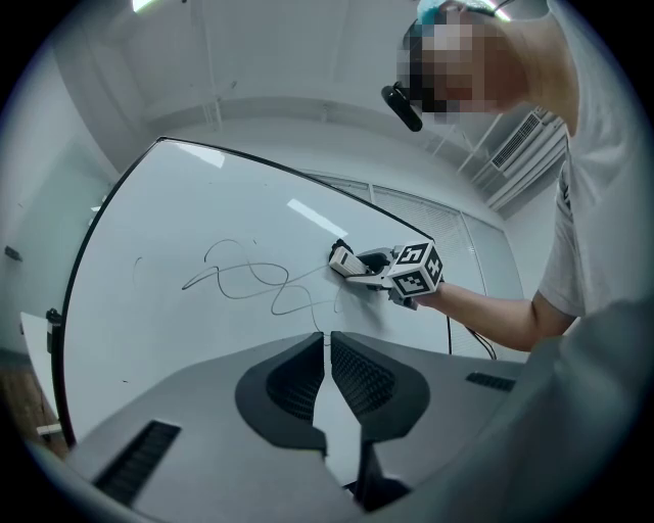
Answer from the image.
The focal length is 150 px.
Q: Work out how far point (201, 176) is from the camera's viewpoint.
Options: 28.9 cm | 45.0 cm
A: 28.9 cm
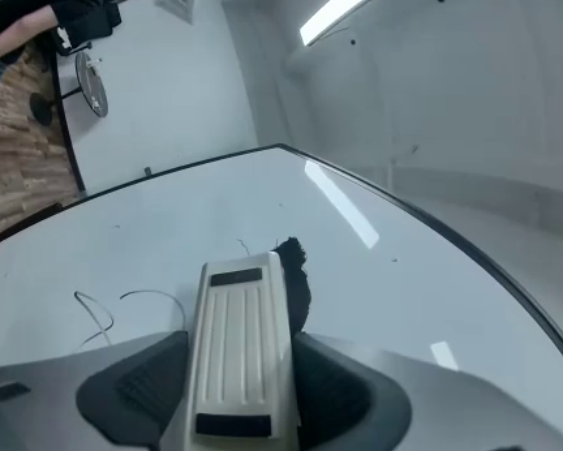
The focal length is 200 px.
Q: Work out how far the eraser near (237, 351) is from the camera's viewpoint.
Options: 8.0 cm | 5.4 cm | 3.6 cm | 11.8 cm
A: 8.0 cm
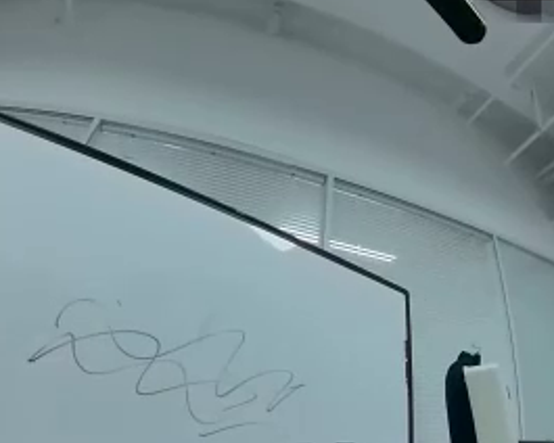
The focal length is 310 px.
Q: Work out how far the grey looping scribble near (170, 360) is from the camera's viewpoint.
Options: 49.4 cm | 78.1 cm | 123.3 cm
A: 49.4 cm
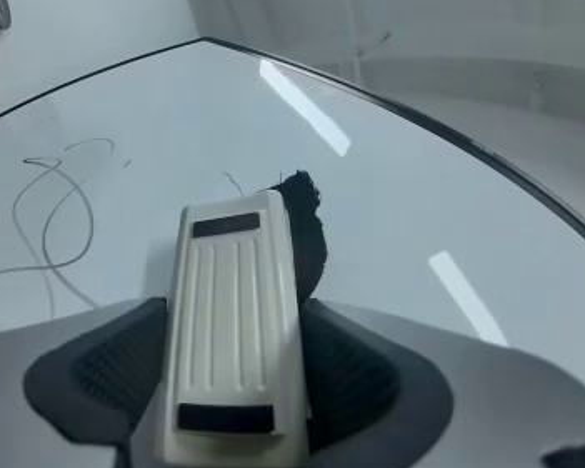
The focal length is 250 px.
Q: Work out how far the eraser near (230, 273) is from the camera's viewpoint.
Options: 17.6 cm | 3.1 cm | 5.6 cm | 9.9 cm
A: 9.9 cm
